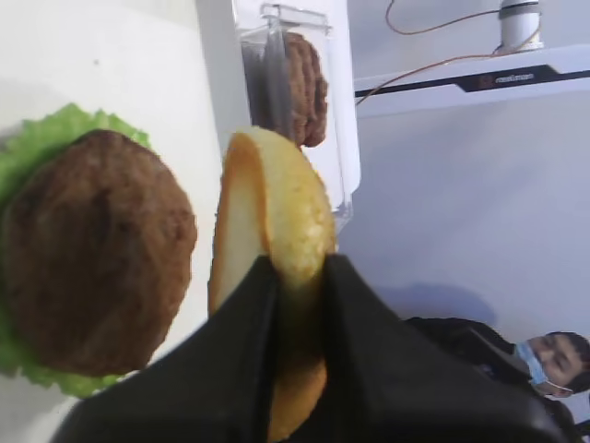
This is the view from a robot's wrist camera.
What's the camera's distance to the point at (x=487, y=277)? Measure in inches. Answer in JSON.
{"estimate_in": 68.3}

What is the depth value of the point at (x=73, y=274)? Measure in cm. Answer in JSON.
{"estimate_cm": 15.5}

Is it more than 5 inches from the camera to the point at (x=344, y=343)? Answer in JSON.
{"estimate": false}

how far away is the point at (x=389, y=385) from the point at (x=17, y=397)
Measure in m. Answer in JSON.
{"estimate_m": 0.176}

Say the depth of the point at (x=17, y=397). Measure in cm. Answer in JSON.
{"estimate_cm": 17.7}

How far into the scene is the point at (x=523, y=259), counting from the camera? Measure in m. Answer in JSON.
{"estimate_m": 1.664}

